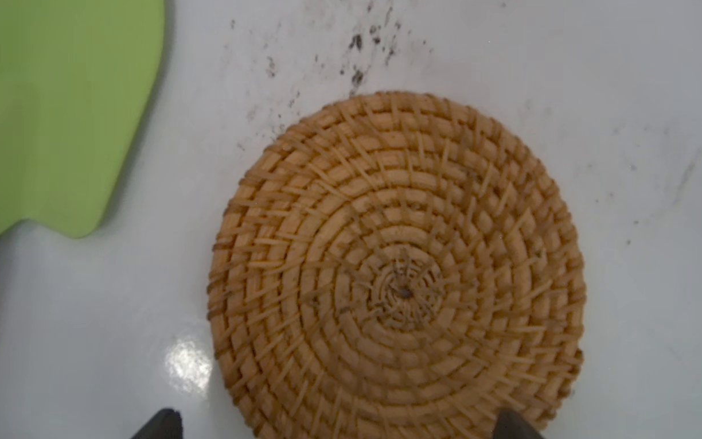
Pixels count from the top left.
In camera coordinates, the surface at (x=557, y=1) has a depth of 12 cm.
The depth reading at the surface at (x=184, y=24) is 11 cm.
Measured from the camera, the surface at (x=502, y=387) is 11 cm away.
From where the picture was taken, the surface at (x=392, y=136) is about 11 cm away.
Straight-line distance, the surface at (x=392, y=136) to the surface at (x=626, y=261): 8 cm.
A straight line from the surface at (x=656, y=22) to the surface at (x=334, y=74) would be 10 cm long.
